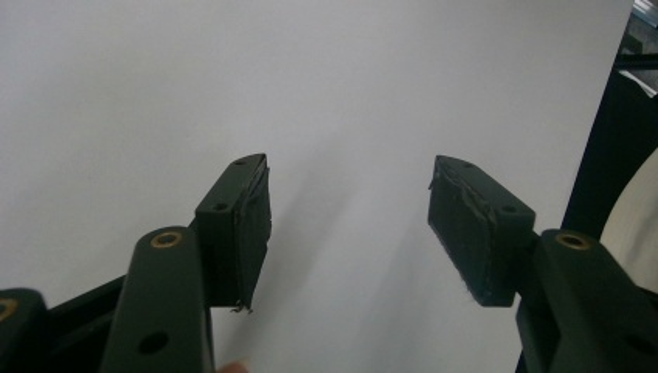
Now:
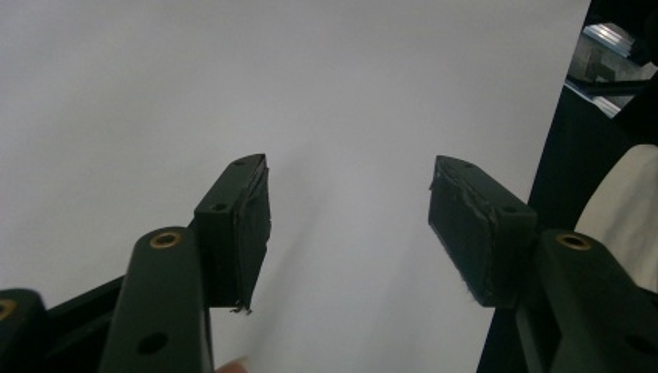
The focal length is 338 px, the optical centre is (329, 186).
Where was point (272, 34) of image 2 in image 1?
[285, 5]
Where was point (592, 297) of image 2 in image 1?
on the gripper
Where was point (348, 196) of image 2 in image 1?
[372, 196]
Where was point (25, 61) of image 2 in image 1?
out of view
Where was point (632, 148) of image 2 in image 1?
out of view
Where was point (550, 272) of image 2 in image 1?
on the gripper
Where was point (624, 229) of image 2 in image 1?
out of view
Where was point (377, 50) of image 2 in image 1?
[405, 24]
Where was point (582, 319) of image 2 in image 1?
on the gripper
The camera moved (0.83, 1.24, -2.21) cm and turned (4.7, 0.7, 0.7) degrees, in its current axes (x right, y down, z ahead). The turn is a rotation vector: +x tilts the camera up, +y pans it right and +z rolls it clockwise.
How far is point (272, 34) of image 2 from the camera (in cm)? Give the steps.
Match in image 1: (285, 5)
Lens distortion: small
Without the rotation = (285, 5) rotated by (-4.7, -0.7, -0.7) degrees = (281, 40)
Disparity in x = 281 - 272 = 9 px, too small to triangulate
Depth ≈ 20.7 cm
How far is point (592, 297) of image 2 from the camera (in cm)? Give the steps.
Match in image 1: it moves with the camera, so can't triangulate
Depth ≈ 5.7 cm
